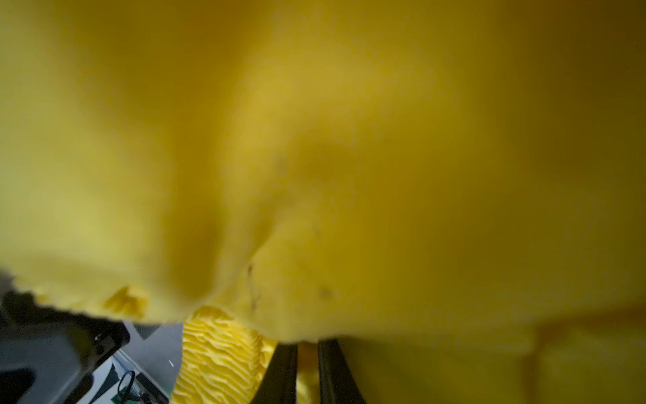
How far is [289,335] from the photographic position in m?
0.08

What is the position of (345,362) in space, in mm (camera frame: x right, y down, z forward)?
(11, 45, 70)

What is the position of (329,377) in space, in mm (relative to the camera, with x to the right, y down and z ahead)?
(6, 46, 64)

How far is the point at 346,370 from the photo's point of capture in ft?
0.22

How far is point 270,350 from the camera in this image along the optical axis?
107 millimetres

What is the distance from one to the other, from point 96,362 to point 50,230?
17.0cm

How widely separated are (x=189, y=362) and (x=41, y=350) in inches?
3.08

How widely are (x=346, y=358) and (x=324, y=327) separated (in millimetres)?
15

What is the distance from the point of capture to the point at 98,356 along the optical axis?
0.16m

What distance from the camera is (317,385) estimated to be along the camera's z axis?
0.273ft

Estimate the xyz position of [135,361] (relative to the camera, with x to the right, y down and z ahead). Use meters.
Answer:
(-0.325, 0.275, 0.423)

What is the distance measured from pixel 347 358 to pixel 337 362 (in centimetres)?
1.9

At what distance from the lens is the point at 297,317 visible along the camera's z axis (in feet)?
0.27

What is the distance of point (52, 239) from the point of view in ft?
0.18

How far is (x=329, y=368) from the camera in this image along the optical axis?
6.7 cm

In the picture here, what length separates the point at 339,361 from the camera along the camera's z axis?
69mm
